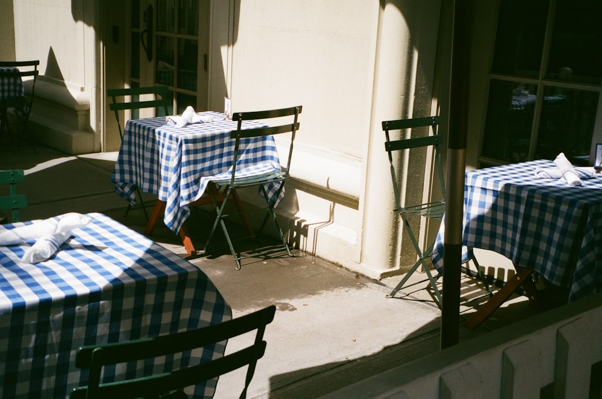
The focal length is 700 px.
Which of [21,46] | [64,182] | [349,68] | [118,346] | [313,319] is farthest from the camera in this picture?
[21,46]

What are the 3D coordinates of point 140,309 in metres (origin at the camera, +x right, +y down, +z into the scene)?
(-0.58, 0.40, 2.54)

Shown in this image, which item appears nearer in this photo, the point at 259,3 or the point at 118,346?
the point at 118,346

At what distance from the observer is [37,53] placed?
31.1 ft

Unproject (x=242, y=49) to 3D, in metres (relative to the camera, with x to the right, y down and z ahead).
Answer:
(-0.51, -1.32, 6.18)

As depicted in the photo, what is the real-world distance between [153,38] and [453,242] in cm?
673

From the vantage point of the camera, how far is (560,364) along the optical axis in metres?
1.70

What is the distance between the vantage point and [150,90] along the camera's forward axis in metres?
6.15

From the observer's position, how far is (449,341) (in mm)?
1949

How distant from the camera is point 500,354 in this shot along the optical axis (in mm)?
1566

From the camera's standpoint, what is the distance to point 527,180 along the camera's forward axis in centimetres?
394

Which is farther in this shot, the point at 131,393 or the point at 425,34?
the point at 425,34

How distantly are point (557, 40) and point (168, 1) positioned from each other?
4.60 metres

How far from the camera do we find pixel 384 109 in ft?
15.8

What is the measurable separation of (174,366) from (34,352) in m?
0.53

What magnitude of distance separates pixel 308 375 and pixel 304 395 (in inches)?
8.2

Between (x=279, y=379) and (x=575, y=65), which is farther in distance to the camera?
(x=575, y=65)

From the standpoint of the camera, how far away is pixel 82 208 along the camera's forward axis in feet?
20.7

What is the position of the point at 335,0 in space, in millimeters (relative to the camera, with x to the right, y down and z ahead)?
(262, -1502, 5328)

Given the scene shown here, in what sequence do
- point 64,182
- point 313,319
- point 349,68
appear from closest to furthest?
point 313,319, point 349,68, point 64,182

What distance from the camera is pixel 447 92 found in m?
4.90

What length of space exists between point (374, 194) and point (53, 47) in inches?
230

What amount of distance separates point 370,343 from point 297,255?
161 cm
